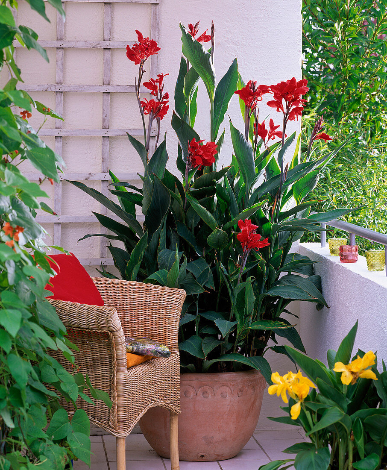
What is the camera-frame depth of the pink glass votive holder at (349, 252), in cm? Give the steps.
Opposite edges: (339, 254), (358, 254)
True size parallel to the image plane ~ 8.2 cm
Size in pixels = 358 - 339 = 19 px
Focal length ~ 1260 px
Distance = focal length * true size / size in pixels = 1260 * 8.2 / 19 = 543.8 cm
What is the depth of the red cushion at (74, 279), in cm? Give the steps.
Opposite edges: (45, 288), (97, 288)
True size parallel to the image plane ~ 21.8 cm
Size in pixels = 97 - 45 = 52 px
Distance = focal length * true size / size in pixels = 1260 * 21.8 / 52 = 528.2 cm
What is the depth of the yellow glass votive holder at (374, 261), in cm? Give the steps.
Opposite edges: (375, 249), (375, 271)
True size parallel to the image plane ~ 8.9 cm
Size in pixels = 271 - 249 = 22 px
Distance = focal length * true size / size in pixels = 1260 * 8.9 / 22 = 509.7 cm
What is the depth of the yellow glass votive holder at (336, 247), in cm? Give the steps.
Opposite edges: (328, 242), (347, 242)
True size parallel to the image plane ~ 8.6 cm
Size in pixels = 347 - 328 = 19 px
Distance = focal length * true size / size in pixels = 1260 * 8.6 / 19 = 570.3 cm
